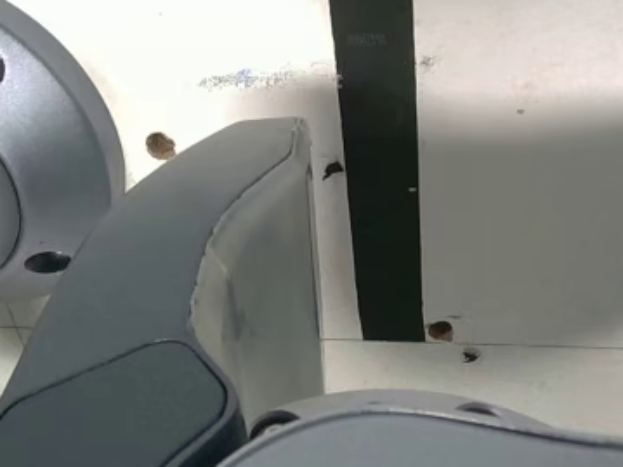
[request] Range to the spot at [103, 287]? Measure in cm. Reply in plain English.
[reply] It's 8.3 centimeters away.
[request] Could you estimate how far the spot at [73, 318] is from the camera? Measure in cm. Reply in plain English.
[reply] 8.0 centimeters, roughly.
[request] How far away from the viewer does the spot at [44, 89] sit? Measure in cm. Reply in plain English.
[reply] That's 17.4 centimeters.
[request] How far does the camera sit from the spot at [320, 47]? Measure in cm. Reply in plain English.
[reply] Looks like 16.9 centimeters.
